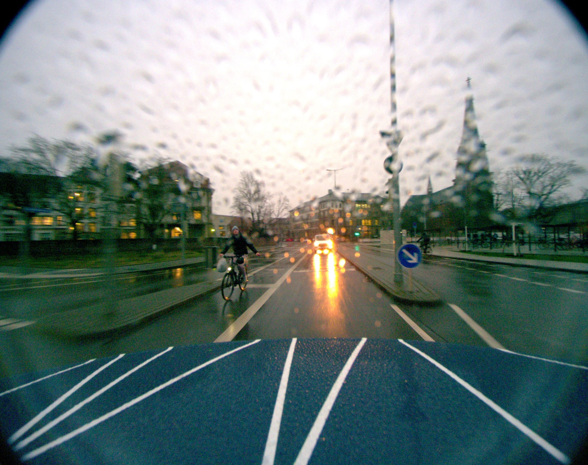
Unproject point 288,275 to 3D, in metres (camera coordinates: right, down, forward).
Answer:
(-0.29, 1.84, 9.33)

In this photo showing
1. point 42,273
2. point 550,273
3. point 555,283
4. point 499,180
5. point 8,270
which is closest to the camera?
point 555,283

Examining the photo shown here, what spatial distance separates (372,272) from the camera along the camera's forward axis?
8.40m

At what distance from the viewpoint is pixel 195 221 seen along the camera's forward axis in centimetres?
5118

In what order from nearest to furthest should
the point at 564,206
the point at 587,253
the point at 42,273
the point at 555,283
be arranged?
the point at 555,283, the point at 42,273, the point at 587,253, the point at 564,206

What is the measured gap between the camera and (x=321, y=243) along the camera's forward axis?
2342cm

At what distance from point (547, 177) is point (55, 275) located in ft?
279

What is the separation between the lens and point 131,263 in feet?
50.2

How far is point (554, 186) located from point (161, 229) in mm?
90913

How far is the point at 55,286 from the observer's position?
28.1 ft

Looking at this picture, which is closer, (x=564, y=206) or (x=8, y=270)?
(x=8, y=270)

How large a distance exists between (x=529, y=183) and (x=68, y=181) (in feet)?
305

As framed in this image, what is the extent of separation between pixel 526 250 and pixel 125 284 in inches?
1283

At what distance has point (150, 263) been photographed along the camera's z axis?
603 inches

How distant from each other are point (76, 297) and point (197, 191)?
49.7 meters

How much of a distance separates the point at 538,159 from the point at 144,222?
90.4 m

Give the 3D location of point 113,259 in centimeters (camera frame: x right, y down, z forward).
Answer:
(-1506, 202, 1709)

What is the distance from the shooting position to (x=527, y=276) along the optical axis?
7827 mm

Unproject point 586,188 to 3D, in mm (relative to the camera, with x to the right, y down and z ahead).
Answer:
(62756, -10048, 44458)

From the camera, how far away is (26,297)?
6834 millimetres

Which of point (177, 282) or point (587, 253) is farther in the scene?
point (587, 253)

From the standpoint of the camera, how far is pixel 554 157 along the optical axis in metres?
46.1

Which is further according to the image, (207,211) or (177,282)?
(207,211)
